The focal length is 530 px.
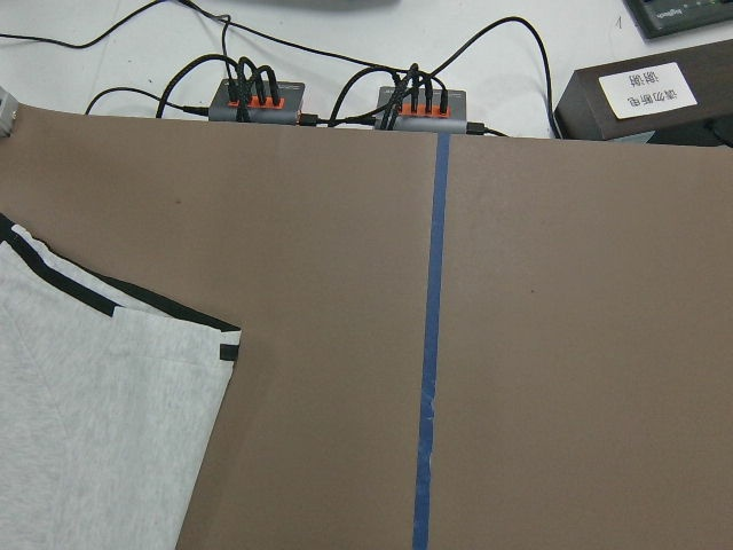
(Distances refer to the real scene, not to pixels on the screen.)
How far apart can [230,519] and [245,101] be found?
1.254 feet

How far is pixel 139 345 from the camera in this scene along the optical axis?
0.390 m

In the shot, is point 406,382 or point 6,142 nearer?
point 406,382

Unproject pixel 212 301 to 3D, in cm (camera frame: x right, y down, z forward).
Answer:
(-12.2, 2.2, 41.5)

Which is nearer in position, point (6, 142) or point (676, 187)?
point (676, 187)

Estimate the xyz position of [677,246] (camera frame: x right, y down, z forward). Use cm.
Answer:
(24.2, -2.1, 41.4)

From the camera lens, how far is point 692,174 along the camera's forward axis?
43.2cm

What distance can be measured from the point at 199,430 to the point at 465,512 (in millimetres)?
190

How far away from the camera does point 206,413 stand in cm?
36.8

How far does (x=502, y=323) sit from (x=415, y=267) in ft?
0.258

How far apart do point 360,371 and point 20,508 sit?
0.256m

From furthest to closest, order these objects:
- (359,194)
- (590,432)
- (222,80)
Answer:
(222,80) > (359,194) > (590,432)

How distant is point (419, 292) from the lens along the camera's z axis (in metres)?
0.409

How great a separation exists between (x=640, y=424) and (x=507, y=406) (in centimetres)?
9.3

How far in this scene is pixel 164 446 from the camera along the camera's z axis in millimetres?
361

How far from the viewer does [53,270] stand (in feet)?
1.366

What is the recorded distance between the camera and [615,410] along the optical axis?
14.82 inches

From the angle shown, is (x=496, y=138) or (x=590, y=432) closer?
(x=590, y=432)

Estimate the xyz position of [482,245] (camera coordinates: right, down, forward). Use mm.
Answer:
(91, -22, 419)

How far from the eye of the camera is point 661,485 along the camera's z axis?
1.180 feet

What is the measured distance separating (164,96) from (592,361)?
0.434 m

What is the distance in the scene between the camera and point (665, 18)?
0.591 metres

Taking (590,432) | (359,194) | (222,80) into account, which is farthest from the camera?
(222,80)
